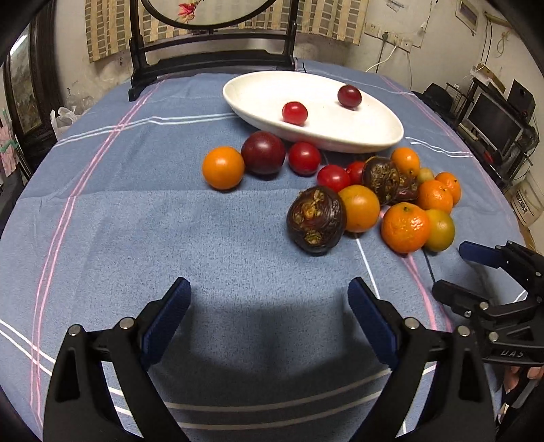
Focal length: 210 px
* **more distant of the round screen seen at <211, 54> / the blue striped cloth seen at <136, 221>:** round screen
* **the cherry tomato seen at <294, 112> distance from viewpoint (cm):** 21.5
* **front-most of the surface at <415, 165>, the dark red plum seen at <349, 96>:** surface at <415, 165>
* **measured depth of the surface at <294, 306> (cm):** 12.3
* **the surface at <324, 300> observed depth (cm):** 12.6
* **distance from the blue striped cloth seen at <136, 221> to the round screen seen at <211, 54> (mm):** 408
